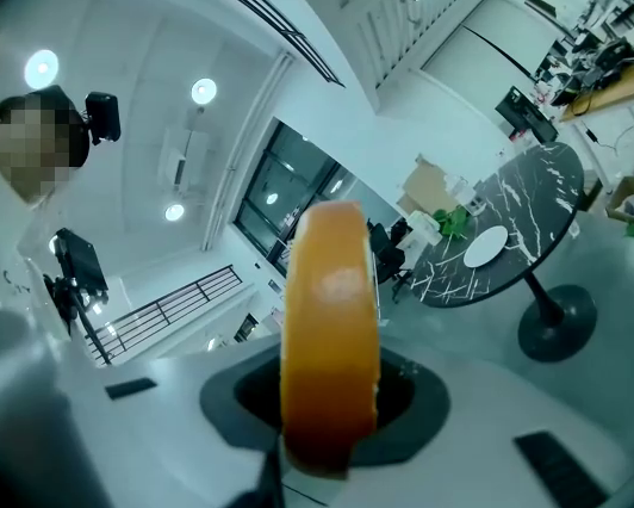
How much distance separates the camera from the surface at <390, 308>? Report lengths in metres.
2.48 m
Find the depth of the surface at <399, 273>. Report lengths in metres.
2.69 m
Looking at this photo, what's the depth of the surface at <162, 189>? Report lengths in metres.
3.65 m
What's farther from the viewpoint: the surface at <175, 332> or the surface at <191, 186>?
The surface at <191, 186>
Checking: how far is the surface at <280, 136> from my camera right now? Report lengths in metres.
4.19 m
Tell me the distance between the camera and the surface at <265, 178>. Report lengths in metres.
4.84 m
